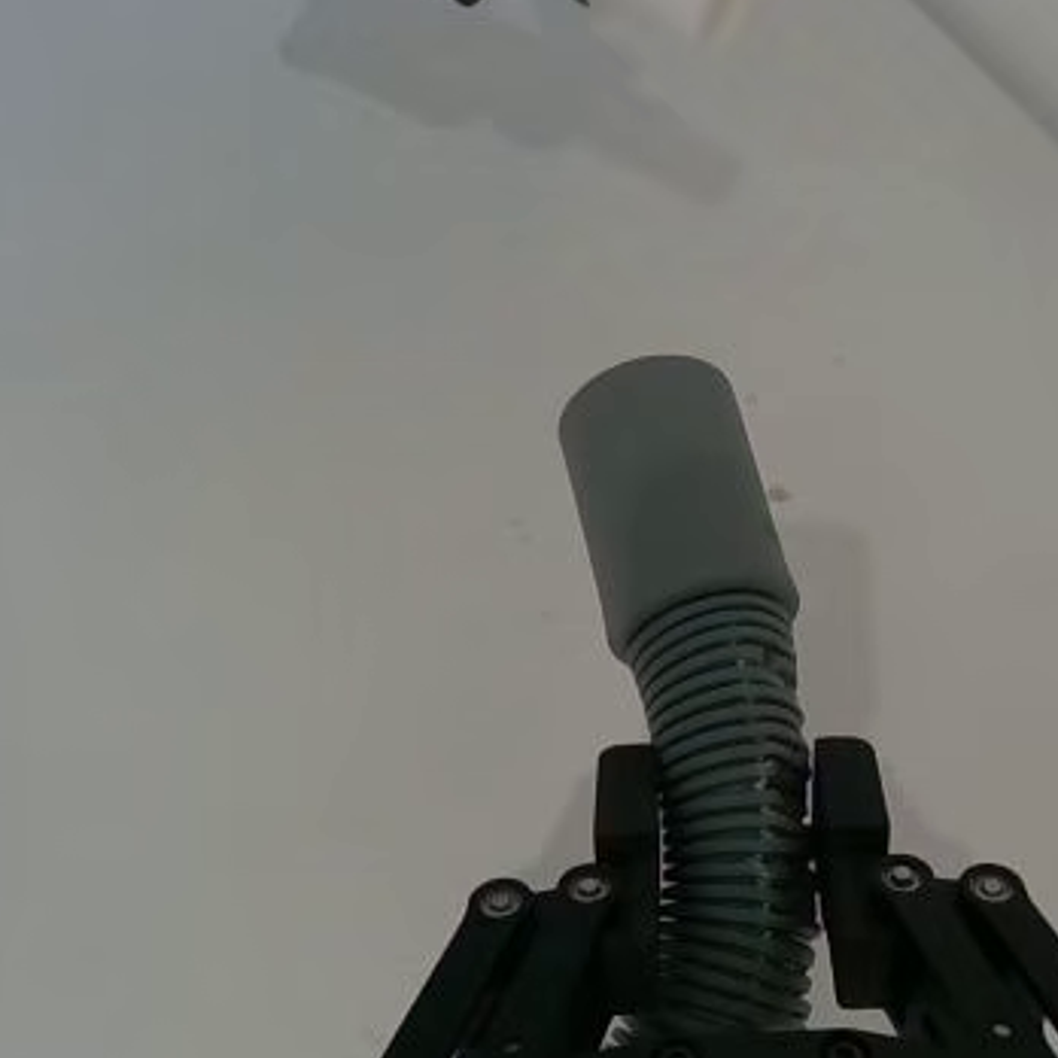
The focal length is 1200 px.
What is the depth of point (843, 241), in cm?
31.0
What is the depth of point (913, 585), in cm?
26.8
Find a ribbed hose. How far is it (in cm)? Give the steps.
Location: (709, 661)
Edge pixels: (665, 814), (804, 810)
Size in pixels = √((804 - 665)² + (814 - 810)²) = 139 px
Real size ≈ 1.9 cm
Distance from the camera = focal length · real size / size in pixels = 1200 · 1.9 / 139 = 16.4 cm
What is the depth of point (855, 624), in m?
0.26
